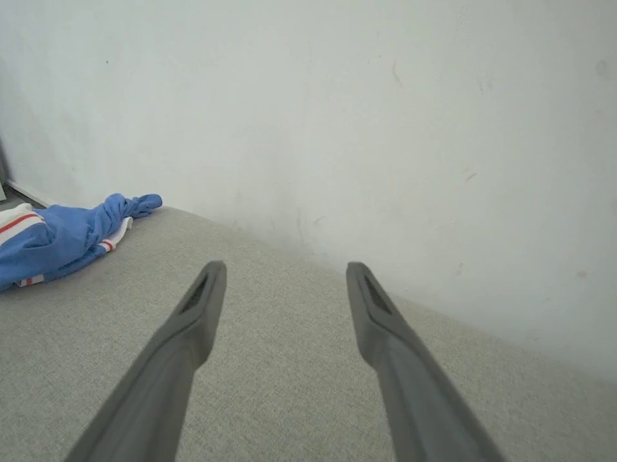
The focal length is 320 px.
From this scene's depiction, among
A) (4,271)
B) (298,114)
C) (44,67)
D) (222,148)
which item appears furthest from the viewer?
(44,67)

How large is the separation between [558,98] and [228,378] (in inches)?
15.93

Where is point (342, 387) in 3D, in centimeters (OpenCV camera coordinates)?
(2.5, 11.7, 23.9)

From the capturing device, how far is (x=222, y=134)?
0.572m

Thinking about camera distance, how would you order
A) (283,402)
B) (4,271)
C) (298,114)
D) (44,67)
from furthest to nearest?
(44,67) → (298,114) → (4,271) → (283,402)

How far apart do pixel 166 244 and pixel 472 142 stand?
0.393m

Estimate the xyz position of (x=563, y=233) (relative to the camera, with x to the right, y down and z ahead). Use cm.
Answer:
(28.5, 0.3, 37.0)

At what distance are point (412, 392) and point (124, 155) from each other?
87.5cm

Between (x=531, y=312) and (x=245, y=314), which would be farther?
(x=531, y=312)

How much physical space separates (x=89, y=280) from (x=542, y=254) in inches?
20.02

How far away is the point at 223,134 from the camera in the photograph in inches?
22.46

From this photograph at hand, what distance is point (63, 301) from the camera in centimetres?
28.5

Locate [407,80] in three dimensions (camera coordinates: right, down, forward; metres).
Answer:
(0.119, -0.182, 0.390)

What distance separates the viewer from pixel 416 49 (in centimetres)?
37.3

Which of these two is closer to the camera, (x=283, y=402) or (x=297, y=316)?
(x=283, y=402)

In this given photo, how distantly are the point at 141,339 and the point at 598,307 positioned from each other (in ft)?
1.605

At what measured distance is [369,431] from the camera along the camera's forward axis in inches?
8.34

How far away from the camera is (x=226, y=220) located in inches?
25.92

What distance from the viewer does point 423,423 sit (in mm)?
59

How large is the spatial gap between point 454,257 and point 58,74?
1011mm

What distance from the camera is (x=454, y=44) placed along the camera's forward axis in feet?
1.159

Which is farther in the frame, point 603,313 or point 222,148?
point 222,148

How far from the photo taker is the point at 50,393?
20.5cm
